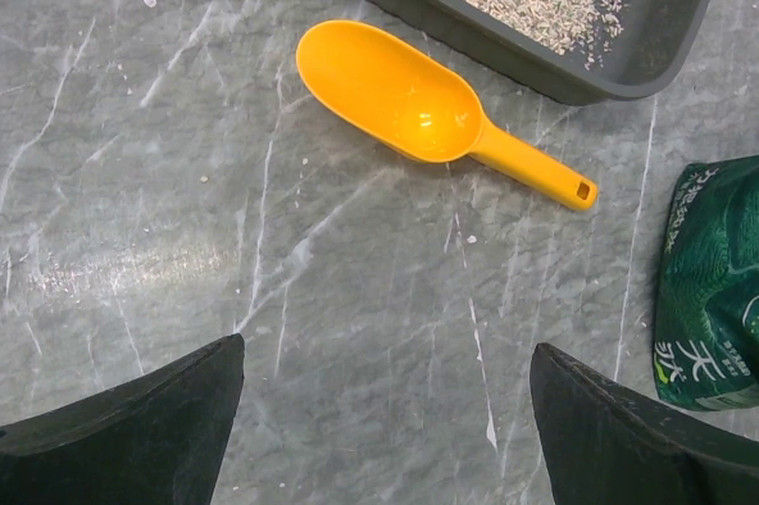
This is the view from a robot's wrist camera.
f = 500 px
1. Is the claw currently positioned right of the green glossy bag located at <736, 309>?
no
2. Hey, how would you shift the green glossy bag located at <736, 309> so it ends up where the orange scoop located at <391, 91> is? Use the camera's left/right, up/down and forward/back.
left by 220 millimeters / up by 139 millimeters / forward by 1 millimeter
